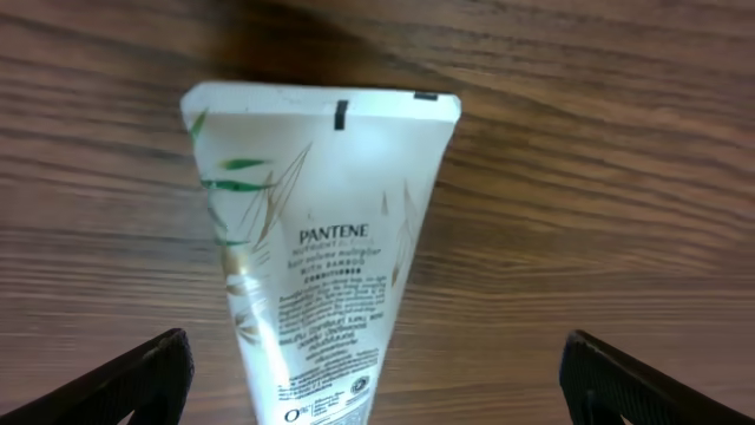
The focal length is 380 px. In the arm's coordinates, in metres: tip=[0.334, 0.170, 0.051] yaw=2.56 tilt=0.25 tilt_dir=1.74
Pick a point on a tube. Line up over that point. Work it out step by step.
Tube: pixel (319, 236)
Where the gripper would land: (357, 268)
Gap right in the picture ≈ -0.011 m
Gap up in the picture ≈ 0.014 m
Picture right, in the arm's axes = (cos(yaw), sin(yaw)) = (cos(2.56), sin(2.56)) = (-0.836, 0.549)
Picture up, in the arm's axes = (-sin(yaw), cos(yaw)) = (-0.549, -0.836)
Move = gap right · picture right + gap up · picture up = -0.011 · (-0.836, 0.549) + 0.014 · (-0.549, -0.836) = (0.002, -0.018) m
New position = tip + move = (0.334, 0.170) + (0.002, -0.018) = (0.336, 0.152) m
Distance to move = √(0.002² + (-0.018)²) = 0.018 m
Lined up before the move (within 0.02 m)? 0.018 < 0.02, so yes
